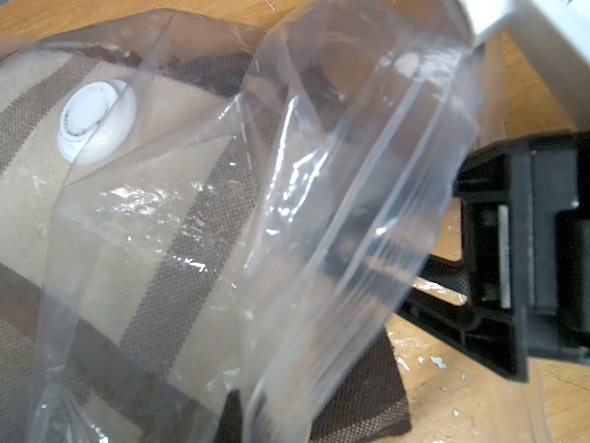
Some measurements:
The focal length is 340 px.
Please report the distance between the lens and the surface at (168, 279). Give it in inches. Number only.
6.1
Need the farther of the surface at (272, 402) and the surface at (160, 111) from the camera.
surface at (160, 111)
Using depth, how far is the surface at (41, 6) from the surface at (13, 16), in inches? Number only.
1.4
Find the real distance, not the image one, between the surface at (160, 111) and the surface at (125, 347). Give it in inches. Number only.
4.5
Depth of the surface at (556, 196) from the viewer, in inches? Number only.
4.7
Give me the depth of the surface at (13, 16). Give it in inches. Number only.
13.2
